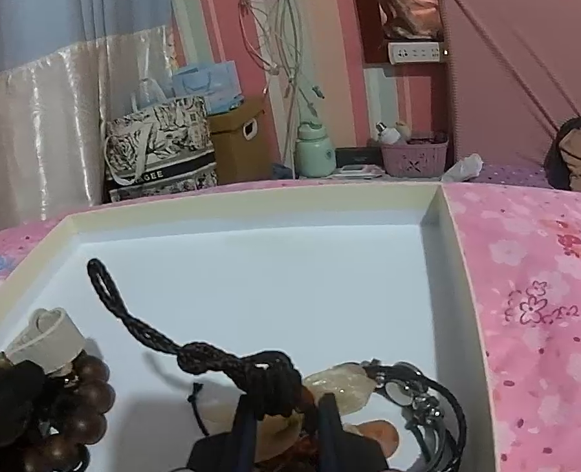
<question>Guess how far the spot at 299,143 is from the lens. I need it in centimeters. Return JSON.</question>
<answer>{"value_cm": 118.4}</answer>
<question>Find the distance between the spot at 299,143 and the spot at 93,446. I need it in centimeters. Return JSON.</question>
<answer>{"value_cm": 109.9}</answer>
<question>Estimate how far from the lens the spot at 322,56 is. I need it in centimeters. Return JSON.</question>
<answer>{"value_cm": 107.7}</answer>
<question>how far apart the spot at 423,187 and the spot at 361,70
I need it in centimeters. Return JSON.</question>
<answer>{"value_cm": 93.2}</answer>
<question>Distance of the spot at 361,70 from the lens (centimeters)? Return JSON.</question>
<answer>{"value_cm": 107.8}</answer>
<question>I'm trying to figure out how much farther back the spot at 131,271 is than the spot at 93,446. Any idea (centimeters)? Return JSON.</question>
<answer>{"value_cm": 13.1}</answer>
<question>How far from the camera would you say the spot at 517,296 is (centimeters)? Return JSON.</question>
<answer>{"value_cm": 20.1}</answer>
